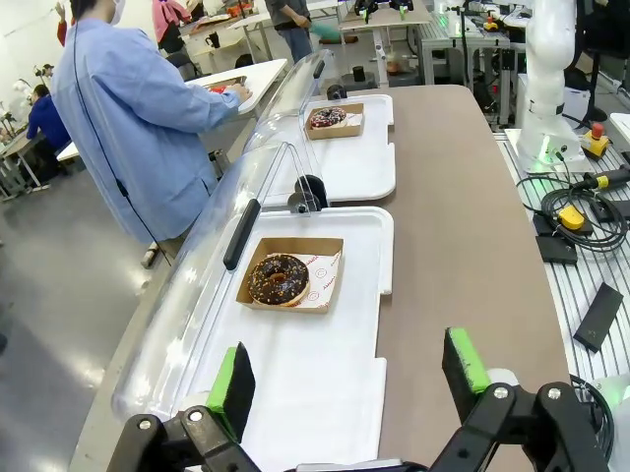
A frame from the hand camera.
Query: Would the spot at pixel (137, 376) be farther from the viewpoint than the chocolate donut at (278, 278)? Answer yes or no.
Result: No
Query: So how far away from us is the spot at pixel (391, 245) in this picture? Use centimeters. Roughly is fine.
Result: 56
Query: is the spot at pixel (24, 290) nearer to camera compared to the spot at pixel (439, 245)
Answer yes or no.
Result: No
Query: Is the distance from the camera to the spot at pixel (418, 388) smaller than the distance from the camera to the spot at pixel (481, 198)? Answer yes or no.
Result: Yes
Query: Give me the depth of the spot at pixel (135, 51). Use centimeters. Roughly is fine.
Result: 64
